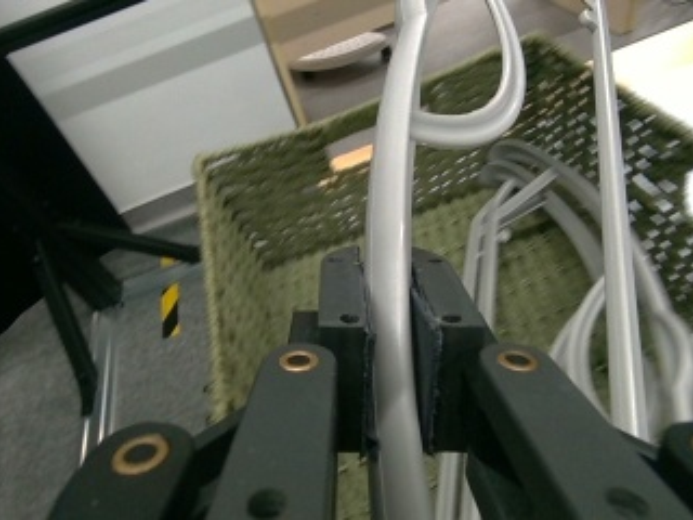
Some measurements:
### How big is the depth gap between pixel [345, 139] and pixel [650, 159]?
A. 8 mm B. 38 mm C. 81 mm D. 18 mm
C

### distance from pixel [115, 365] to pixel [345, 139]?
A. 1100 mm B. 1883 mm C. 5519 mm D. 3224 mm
A

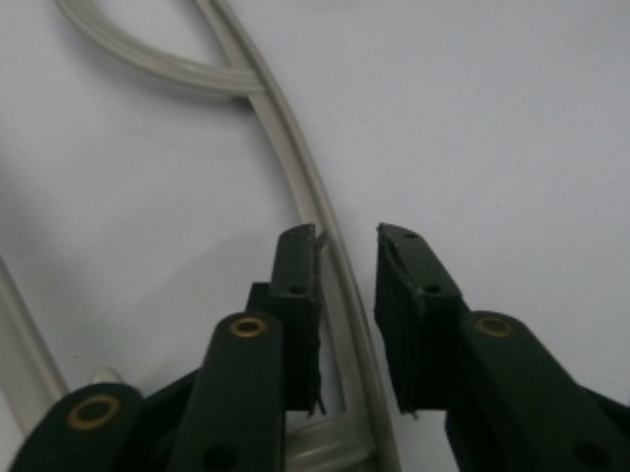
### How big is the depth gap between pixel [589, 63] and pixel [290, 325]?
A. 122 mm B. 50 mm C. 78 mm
C

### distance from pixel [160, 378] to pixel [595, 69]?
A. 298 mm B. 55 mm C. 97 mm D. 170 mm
D

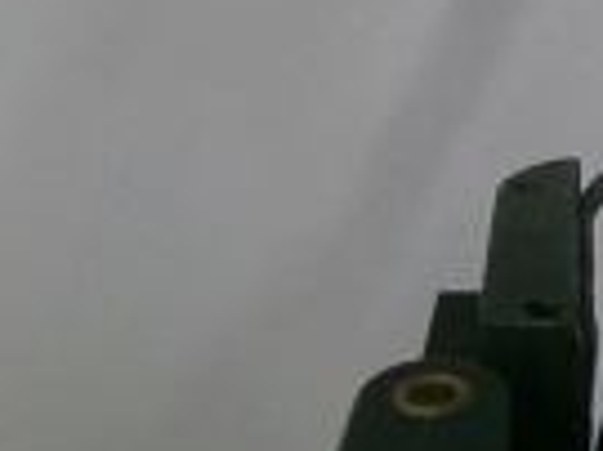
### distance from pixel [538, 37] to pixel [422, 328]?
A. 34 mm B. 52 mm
B

